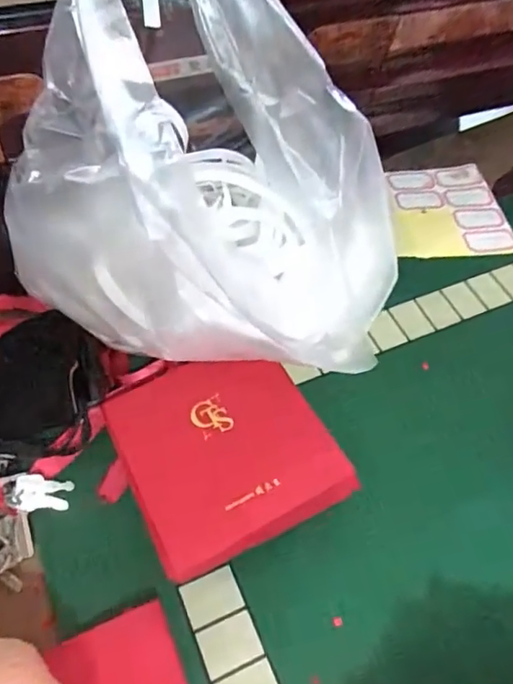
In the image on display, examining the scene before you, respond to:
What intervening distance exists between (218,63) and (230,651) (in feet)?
1.195

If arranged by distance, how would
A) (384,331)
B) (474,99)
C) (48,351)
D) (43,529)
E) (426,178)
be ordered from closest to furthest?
1. (43,529)
2. (48,351)
3. (384,331)
4. (474,99)
5. (426,178)

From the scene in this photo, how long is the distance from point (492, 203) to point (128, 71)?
49.2cm

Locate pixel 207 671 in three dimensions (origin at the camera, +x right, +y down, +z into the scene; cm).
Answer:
(-3.4, 21.7, 36.1)

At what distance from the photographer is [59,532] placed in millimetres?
394

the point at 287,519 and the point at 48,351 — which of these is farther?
the point at 48,351

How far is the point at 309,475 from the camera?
1.259 feet

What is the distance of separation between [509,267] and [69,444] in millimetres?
462

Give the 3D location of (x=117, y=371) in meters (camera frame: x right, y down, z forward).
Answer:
(-0.119, 0.024, 0.448)

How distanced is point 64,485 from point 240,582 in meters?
0.151

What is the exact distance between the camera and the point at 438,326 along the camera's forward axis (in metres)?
0.526

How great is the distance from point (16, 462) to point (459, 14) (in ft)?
1.656

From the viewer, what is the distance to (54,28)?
0.317 meters

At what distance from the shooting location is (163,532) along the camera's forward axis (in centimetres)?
37.1

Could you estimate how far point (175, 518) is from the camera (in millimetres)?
374

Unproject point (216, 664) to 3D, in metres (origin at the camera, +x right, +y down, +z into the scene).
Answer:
(-0.028, 0.214, 0.363)

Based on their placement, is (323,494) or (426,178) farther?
(426,178)

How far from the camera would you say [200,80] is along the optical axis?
397 millimetres

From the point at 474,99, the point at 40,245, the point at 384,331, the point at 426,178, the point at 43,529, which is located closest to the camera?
the point at 40,245

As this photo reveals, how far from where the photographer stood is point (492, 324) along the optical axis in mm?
531

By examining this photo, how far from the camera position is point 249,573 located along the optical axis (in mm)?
392

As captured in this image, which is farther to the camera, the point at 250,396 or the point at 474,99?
the point at 474,99

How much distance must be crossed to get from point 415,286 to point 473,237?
10.3 centimetres
